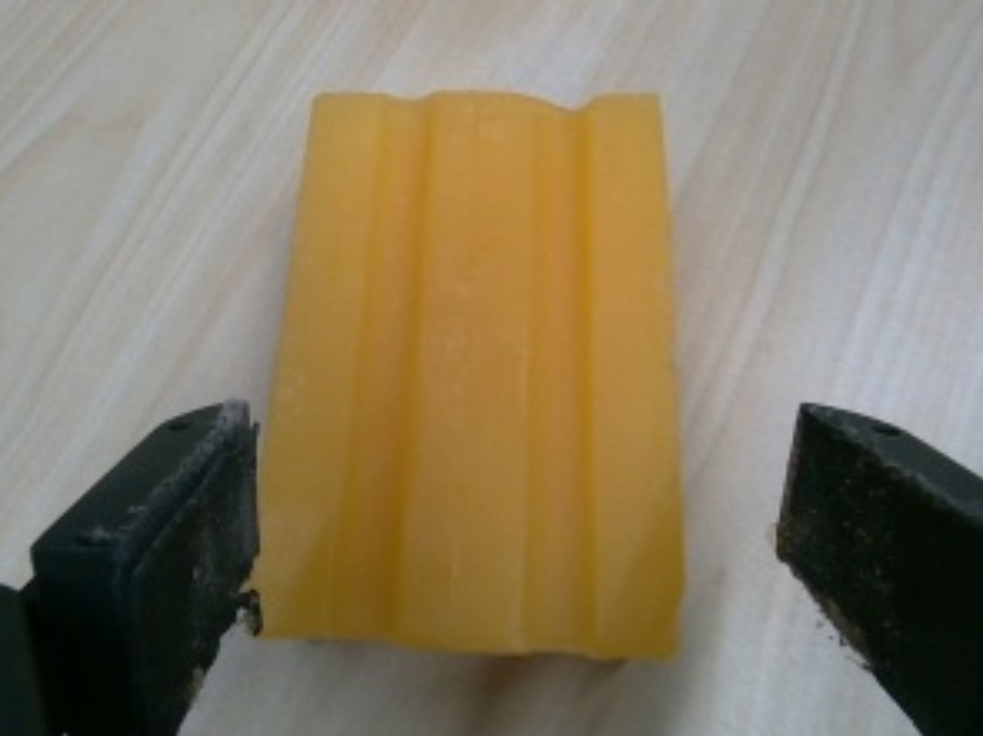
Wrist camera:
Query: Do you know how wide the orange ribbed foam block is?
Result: 6.9 centimeters
